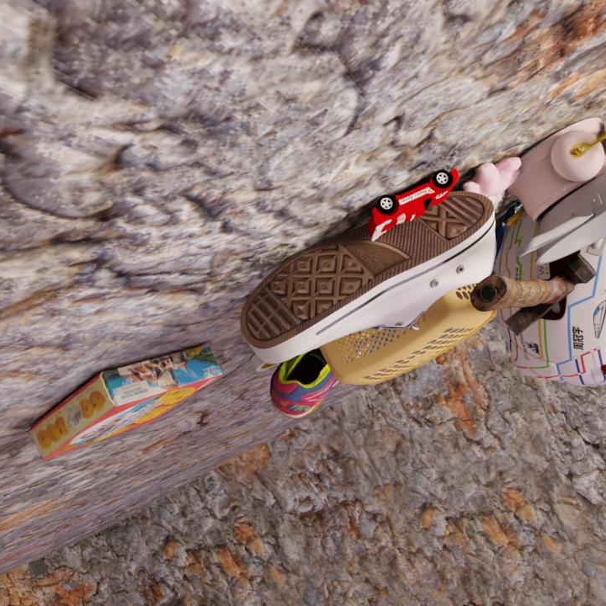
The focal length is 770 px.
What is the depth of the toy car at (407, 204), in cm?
66.8
